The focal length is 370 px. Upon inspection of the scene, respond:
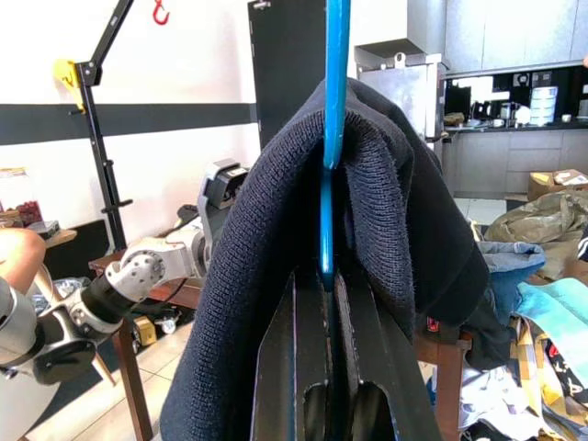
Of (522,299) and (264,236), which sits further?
(522,299)

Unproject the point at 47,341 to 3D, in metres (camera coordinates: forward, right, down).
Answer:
(0.380, -0.257, 0.132)

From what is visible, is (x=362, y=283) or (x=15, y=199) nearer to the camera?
(x=362, y=283)

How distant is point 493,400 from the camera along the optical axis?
0.703m

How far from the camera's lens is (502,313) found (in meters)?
0.698

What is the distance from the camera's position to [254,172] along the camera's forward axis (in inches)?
3.37

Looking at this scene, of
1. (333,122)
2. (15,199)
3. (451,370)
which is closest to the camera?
(333,122)

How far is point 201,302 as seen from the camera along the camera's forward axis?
0.087 m

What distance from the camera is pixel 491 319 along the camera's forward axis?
66.5cm

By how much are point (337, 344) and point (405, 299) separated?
0.063 feet

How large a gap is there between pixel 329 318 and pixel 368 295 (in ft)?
0.035

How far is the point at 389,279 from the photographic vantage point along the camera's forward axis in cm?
8.5

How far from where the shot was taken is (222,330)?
8.7 centimetres

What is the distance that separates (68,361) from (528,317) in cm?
79.5

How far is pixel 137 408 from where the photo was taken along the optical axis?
104.5 centimetres

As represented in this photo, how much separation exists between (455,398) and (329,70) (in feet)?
2.375

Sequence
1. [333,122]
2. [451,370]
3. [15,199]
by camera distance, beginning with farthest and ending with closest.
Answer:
[15,199]
[451,370]
[333,122]

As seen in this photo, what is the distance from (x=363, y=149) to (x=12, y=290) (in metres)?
0.400

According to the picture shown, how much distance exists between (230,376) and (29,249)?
1064 mm

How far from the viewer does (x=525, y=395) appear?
28.16 inches

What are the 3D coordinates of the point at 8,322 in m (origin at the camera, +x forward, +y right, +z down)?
(0.336, -0.263, 0.099)

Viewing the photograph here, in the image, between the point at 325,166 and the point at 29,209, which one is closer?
the point at 325,166

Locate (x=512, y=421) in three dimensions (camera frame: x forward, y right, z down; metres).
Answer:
(0.726, 0.435, 0.411)
